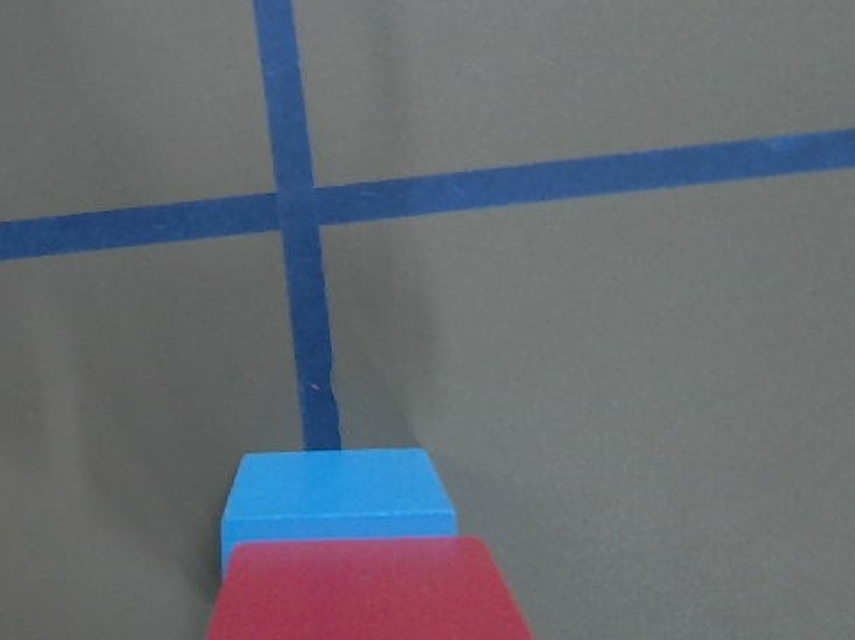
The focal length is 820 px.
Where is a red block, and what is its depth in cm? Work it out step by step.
Location: (376, 601)
Edge pixels: (219, 602), (515, 602)
Apparent size = 515 - 219 = 296 px
Physical size ≈ 5.1 cm
Distance = focal length * physical size / apparent size = 820 * 5.1 / 296 = 14.1 cm
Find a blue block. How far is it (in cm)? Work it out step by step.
Location: (327, 509)
Edge pixels: (225, 515), (440, 480)
Apparent size = sqrt((440 - 225)^2 + (515 - 480)^2) = 218 px
Physical size ≈ 5.1 cm
Distance = focal length * physical size / apparent size = 820 * 5.1 / 218 = 19.2 cm
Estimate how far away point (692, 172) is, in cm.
21.6
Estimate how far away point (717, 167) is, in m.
0.216
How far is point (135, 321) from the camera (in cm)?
21.9
